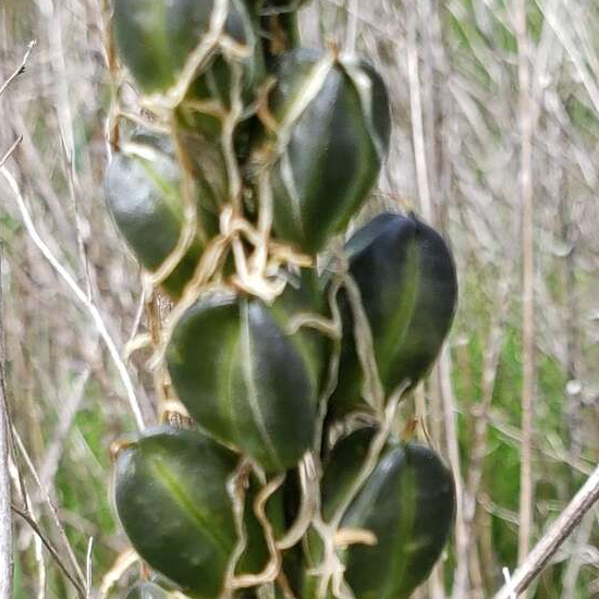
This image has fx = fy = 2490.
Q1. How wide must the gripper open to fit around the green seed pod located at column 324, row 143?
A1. 0.4 inches.

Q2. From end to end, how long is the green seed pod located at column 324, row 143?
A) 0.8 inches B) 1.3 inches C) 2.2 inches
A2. A) 0.8 inches

